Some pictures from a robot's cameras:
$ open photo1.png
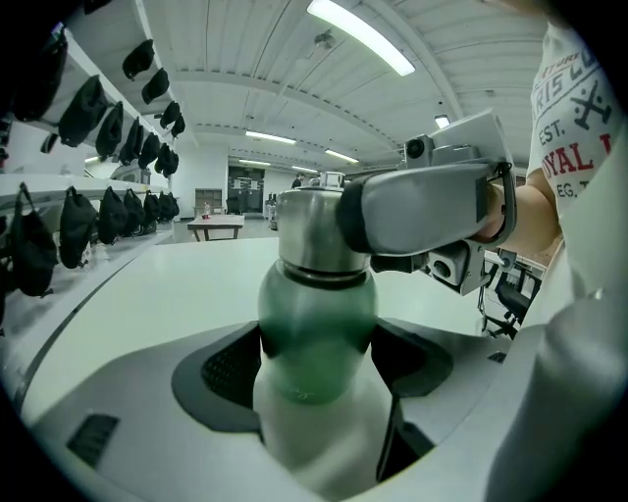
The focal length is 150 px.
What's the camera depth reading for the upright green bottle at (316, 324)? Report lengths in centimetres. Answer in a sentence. From the viewpoint of this photo, the upright green bottle at (316, 324) is 7.1cm away.
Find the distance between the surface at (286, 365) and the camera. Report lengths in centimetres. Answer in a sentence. The surface at (286, 365) is at a depth of 8.4cm.
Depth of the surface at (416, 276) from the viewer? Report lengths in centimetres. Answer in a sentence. The estimated depth of the surface at (416, 276) from the camera is 31.9cm.
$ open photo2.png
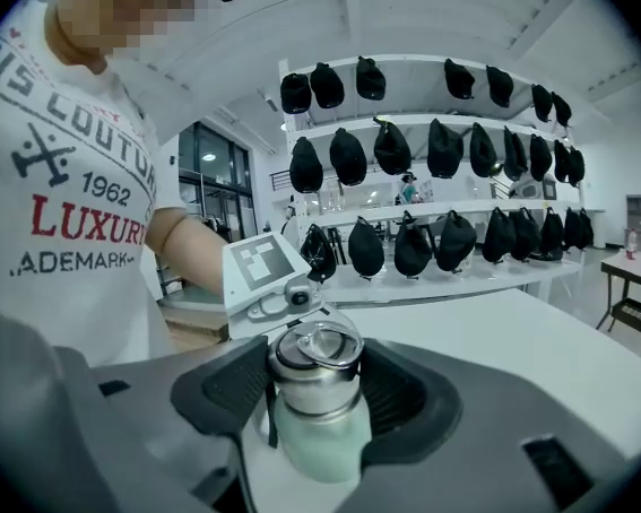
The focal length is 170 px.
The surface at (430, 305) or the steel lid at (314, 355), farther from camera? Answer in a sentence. Measured from the camera, the farther of the surface at (430, 305) and the steel lid at (314, 355) is the surface at (430, 305).
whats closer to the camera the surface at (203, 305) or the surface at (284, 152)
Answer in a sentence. Of the surface at (203, 305) and the surface at (284, 152), nearest the camera position is the surface at (203, 305).
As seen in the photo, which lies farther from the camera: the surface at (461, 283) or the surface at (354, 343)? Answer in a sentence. Of the surface at (461, 283) and the surface at (354, 343), the more remote from the camera is the surface at (461, 283).
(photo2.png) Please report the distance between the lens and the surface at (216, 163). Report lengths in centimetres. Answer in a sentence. The surface at (216, 163) sits 419.4cm from the camera.
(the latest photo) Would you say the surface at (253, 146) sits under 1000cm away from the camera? Yep.
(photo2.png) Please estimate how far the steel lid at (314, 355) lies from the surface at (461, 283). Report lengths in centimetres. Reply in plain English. Straight-line distance, the steel lid at (314, 355) to the surface at (461, 283): 88.5cm.
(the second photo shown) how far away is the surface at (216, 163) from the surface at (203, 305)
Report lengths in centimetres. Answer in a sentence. The actual distance between the surface at (203, 305) and the surface at (216, 163) is close to 442.4cm.
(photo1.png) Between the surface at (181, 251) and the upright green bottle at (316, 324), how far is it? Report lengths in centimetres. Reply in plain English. Straight-line distance, the upright green bottle at (316, 324) to the surface at (181, 251): 45.3cm.
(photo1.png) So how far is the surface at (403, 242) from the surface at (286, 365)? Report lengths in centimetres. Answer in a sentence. The segment joining the surface at (403, 242) and the surface at (286, 365) has a length of 10.3cm.
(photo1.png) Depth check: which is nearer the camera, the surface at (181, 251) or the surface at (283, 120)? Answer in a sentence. From the camera's viewpoint, the closer of the surface at (181, 251) and the surface at (283, 120) is the surface at (181, 251).
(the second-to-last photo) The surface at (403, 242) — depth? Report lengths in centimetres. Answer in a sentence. As far as I can tell, the surface at (403, 242) is 3.8cm from the camera.
